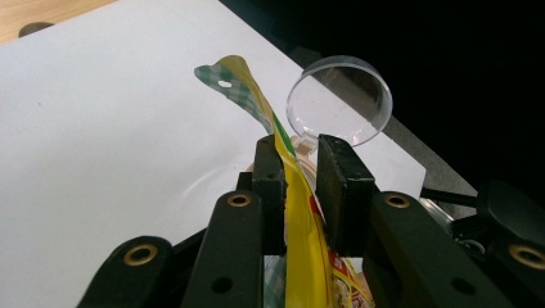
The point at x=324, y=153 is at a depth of 3.9 inches.
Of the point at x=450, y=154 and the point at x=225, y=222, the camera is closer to the point at x=225, y=222.
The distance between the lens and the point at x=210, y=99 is 13.9 inches.
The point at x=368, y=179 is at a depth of 3.1 inches.
